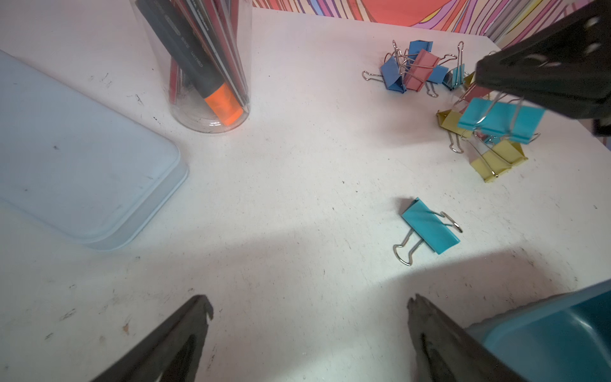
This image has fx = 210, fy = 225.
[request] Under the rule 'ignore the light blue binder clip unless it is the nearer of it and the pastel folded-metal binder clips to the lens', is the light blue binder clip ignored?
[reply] no
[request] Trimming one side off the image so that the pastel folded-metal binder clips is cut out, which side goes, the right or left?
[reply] right
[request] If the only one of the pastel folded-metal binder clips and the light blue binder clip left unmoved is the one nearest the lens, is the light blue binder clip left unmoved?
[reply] yes
